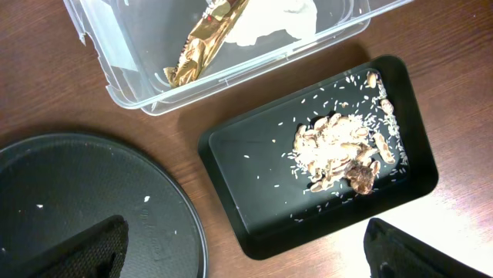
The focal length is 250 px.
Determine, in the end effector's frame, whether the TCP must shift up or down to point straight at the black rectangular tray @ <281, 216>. Down.
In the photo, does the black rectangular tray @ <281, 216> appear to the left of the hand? No
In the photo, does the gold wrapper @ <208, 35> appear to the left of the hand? Yes
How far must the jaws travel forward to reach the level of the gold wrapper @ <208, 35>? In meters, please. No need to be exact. Approximately 0.23 meters.
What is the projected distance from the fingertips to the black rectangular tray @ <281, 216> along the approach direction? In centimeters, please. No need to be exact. Approximately 21 centimeters.
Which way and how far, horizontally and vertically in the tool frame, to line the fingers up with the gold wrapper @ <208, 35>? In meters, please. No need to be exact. Left by 0.04 meters / up by 0.06 meters.
